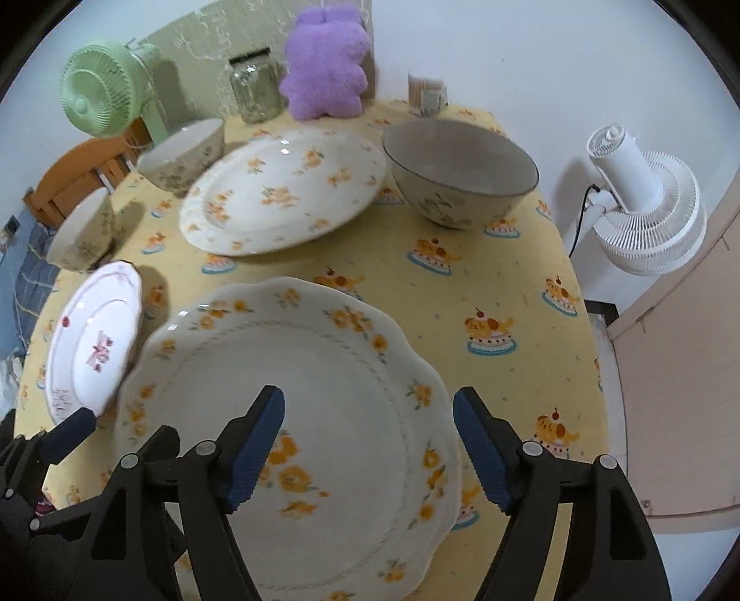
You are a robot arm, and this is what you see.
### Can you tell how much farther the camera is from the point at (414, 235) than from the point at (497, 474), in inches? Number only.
6.3

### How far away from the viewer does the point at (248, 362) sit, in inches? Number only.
6.5

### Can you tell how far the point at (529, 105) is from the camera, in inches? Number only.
14.2

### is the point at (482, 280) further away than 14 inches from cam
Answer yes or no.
No.

